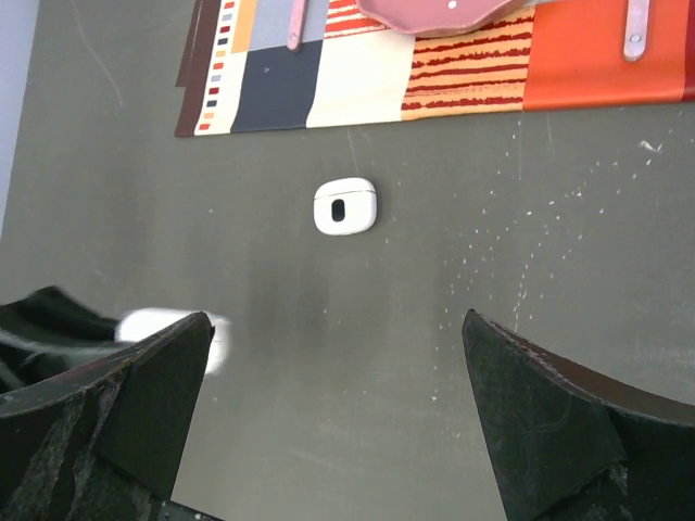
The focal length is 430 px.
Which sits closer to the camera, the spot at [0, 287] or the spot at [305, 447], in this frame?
The spot at [305, 447].

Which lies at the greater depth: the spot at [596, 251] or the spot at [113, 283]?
The spot at [113, 283].

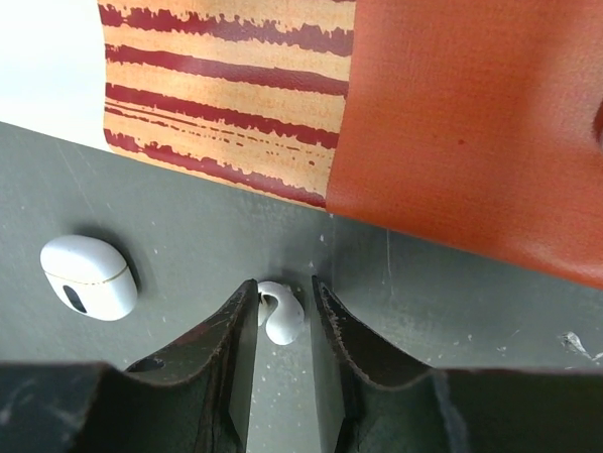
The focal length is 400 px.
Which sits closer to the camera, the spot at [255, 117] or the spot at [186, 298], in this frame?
The spot at [255, 117].

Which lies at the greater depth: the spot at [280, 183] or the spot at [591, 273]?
The spot at [280, 183].

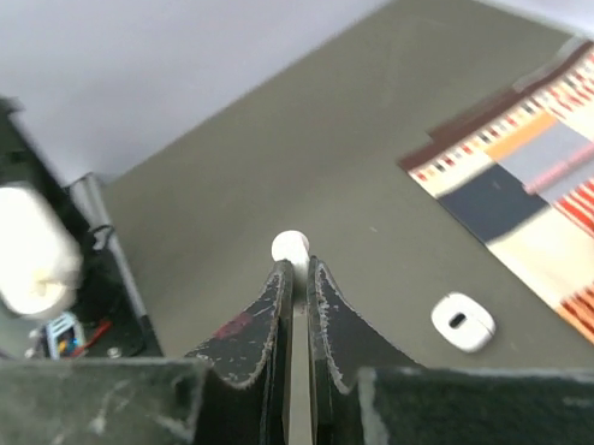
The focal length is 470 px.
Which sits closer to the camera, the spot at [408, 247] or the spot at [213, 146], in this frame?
The spot at [408, 247].

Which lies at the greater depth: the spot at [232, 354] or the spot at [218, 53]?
The spot at [218, 53].

